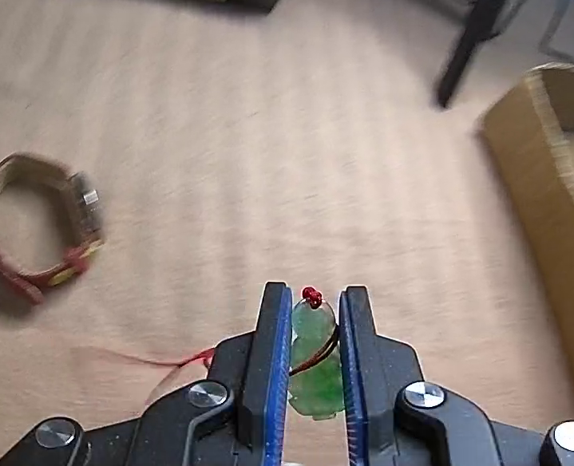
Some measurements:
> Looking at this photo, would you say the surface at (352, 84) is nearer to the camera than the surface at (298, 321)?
No.
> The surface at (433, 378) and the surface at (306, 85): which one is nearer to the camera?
surface at (433, 378)
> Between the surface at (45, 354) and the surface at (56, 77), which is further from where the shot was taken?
surface at (56, 77)
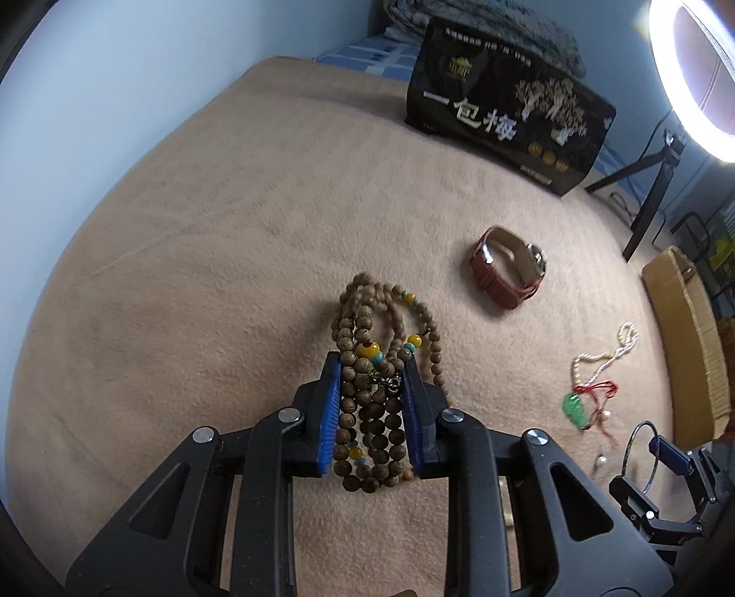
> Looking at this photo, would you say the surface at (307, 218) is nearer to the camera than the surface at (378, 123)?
Yes.
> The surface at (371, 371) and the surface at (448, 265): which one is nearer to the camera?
surface at (371, 371)
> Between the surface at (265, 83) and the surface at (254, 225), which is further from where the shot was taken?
surface at (265, 83)
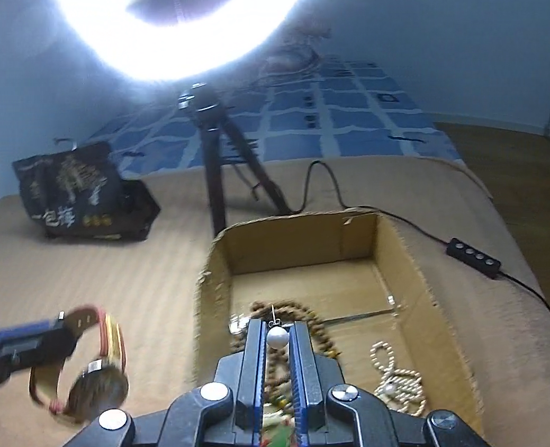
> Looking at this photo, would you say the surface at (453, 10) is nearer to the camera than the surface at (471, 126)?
Yes.
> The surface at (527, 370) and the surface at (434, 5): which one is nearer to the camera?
surface at (527, 370)
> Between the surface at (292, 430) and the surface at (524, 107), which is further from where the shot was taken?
surface at (524, 107)
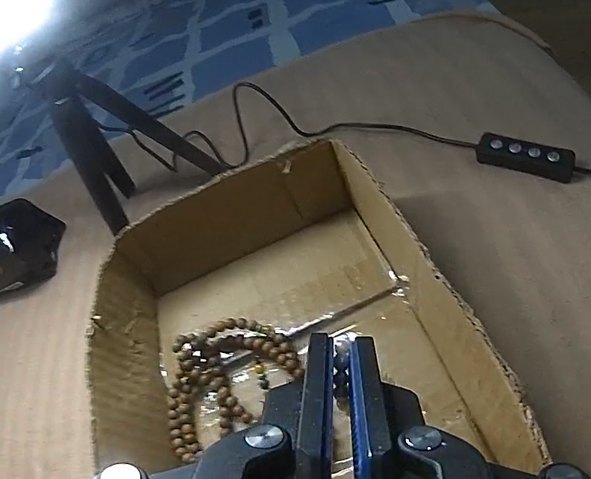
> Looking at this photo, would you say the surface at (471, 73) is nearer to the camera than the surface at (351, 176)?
No.
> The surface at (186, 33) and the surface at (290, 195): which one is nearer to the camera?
surface at (290, 195)
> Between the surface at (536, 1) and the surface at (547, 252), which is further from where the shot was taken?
surface at (536, 1)
